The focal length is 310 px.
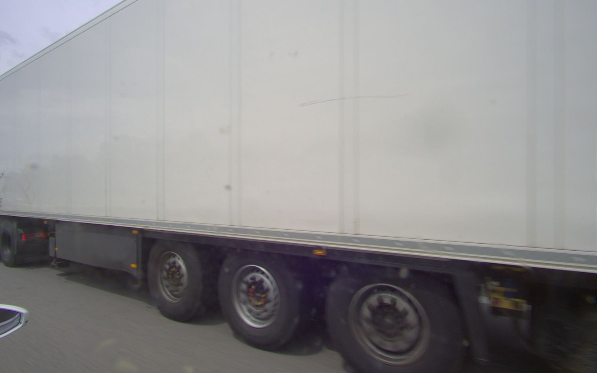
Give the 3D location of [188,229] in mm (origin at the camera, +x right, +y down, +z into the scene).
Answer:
(-1212, 394, 3364)

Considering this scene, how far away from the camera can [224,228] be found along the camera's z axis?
3.10 m

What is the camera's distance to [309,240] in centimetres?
255

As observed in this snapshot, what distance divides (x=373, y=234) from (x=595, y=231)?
4.00ft

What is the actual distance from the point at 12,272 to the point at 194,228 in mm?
5359

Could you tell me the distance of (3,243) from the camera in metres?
6.77

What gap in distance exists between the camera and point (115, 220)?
14.0 feet

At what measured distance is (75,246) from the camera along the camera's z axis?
6.16 metres

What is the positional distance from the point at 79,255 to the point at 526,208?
625 cm

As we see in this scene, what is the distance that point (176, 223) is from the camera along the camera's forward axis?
3488 mm

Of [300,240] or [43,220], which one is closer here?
[300,240]

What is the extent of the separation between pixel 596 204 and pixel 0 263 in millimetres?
9967

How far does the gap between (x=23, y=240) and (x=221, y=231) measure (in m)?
5.74

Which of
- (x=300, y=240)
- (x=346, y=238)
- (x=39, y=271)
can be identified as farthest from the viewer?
(x=39, y=271)

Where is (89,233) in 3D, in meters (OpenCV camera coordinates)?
(-3.34, 0.64, 4.87)

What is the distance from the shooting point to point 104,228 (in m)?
4.48

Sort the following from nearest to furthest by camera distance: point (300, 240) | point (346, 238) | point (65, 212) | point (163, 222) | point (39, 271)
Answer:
point (346, 238) → point (300, 240) → point (163, 222) → point (65, 212) → point (39, 271)

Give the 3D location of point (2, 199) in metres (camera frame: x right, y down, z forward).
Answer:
(-6.48, 0.14, 6.68)

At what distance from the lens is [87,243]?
186 inches

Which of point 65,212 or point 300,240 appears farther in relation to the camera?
point 65,212

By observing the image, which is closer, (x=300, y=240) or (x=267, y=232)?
(x=300, y=240)

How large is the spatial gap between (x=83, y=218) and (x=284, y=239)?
385cm

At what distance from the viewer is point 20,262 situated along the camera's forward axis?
274 inches
